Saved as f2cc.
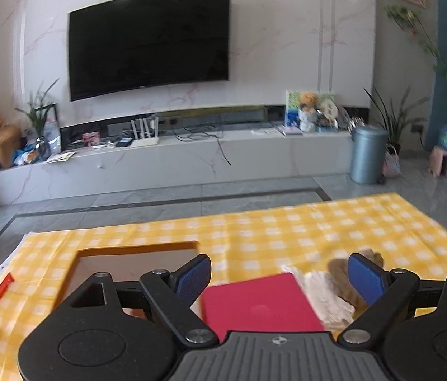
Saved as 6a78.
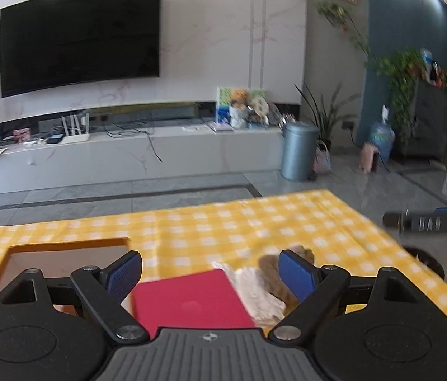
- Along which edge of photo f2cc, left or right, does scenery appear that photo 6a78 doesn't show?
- Left.
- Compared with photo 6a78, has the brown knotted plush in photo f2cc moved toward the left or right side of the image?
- Right.
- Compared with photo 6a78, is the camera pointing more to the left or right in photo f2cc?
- Left.
